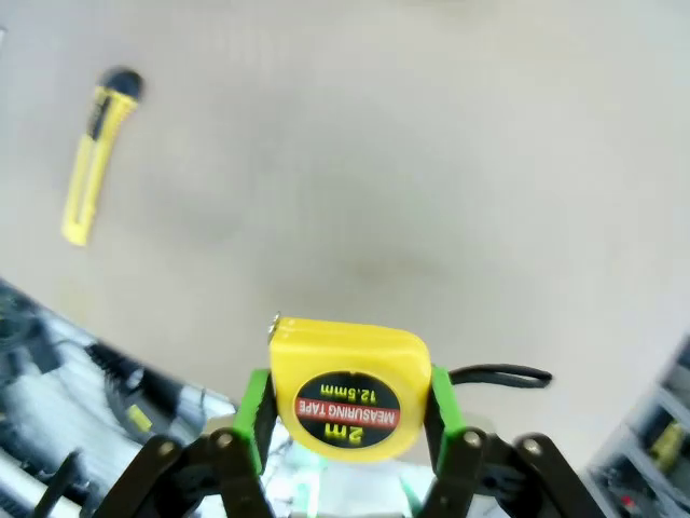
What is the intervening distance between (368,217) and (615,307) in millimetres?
247

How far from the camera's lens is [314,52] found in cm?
23.6

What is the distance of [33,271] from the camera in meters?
0.284

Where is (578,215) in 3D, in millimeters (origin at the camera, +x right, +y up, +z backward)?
(187, 42, -275)

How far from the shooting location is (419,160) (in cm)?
26.2

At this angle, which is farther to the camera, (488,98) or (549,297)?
(549,297)

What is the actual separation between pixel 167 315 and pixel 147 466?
231 mm

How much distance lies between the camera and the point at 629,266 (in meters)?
0.290

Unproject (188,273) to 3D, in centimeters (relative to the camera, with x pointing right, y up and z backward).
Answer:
(-12.1, -0.4, -28.6)

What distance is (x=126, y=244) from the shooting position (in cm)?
27.8

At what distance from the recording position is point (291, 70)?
240mm

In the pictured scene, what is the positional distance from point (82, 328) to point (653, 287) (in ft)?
1.790

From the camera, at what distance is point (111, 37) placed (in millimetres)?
225

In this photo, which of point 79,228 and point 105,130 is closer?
point 105,130

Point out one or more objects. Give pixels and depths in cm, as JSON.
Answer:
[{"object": "tape measure", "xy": [348, 387], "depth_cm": 12.9}]

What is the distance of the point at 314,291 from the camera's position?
0.960 ft

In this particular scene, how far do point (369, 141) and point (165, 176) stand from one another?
0.490ft
